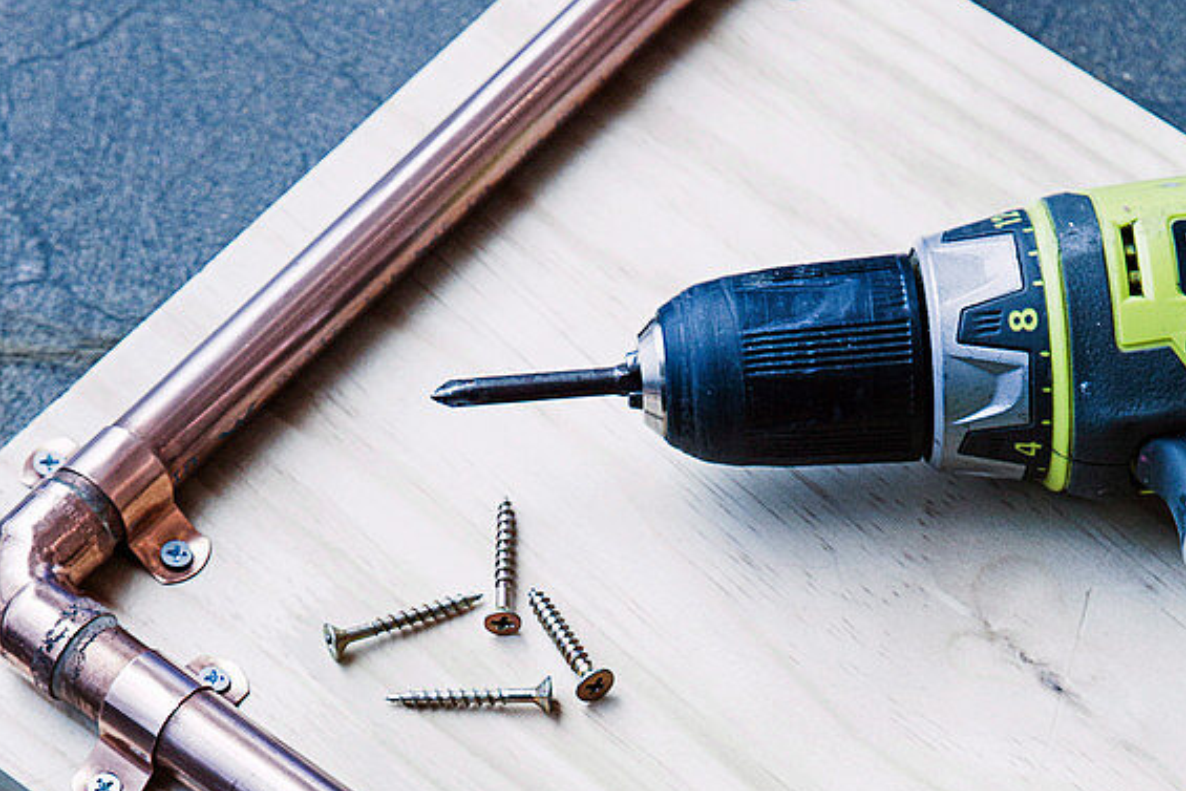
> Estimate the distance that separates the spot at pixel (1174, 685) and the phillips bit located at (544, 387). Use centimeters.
15.7 cm
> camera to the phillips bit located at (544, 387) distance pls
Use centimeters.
77.0 cm
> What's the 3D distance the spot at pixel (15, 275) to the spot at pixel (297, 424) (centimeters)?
10.9 cm
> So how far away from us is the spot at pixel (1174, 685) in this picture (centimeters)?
76.6 cm
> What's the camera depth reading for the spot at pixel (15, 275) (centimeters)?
86.5 cm
